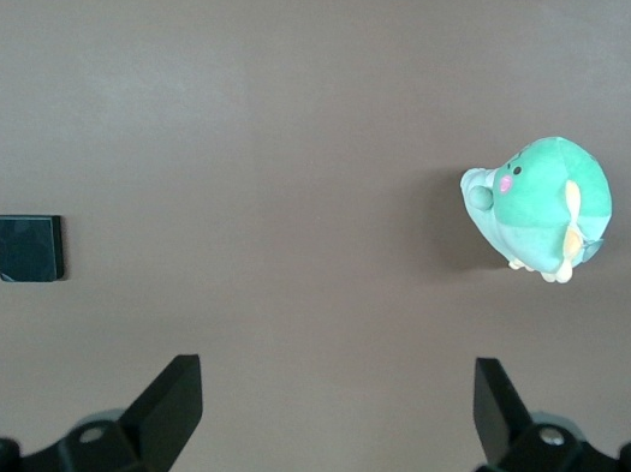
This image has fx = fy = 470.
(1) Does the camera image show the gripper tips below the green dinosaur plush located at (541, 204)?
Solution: yes
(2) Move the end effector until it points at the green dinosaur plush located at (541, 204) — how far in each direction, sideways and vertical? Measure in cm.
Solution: right 15.9 cm; up 2.8 cm
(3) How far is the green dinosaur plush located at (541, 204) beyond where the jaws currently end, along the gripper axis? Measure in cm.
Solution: 24.3 cm
